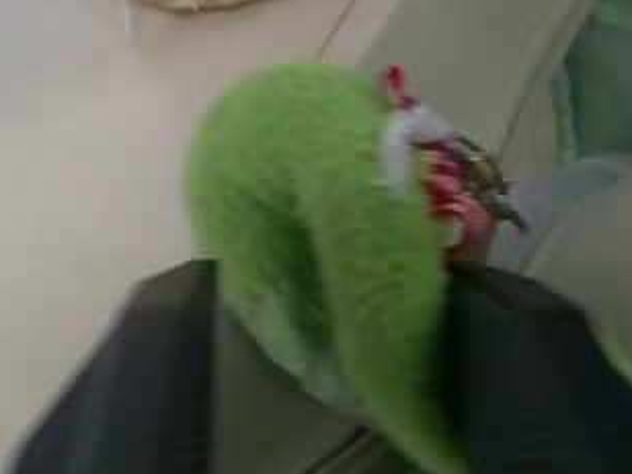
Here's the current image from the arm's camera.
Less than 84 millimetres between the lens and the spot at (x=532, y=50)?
no
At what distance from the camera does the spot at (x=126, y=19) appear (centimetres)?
45.2
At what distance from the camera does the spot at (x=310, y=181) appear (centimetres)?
9.4
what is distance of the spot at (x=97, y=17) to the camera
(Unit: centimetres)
46.7
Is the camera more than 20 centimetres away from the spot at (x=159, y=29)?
yes
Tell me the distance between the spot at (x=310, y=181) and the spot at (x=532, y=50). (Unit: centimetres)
8.1
